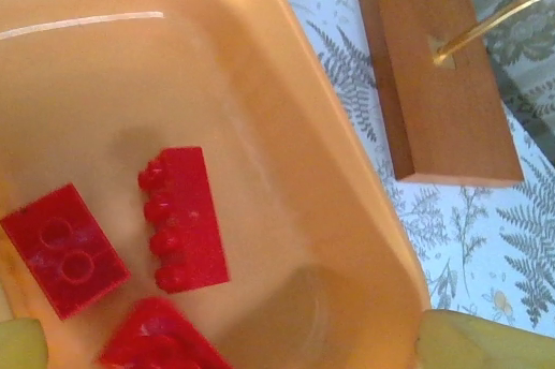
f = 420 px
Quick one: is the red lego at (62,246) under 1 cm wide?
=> no
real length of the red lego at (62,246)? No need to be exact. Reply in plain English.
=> 5 cm or so.
